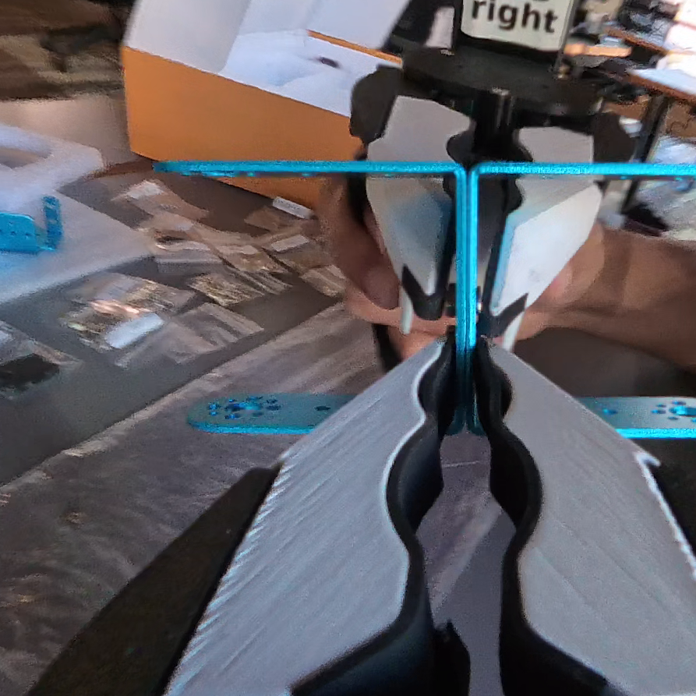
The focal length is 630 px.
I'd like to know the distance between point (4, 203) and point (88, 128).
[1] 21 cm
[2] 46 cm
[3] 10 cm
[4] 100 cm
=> 1
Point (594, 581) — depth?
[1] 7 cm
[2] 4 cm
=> 1
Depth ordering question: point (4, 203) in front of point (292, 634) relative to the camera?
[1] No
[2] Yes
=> 1
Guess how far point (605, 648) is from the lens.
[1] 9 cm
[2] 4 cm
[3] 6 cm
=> 3
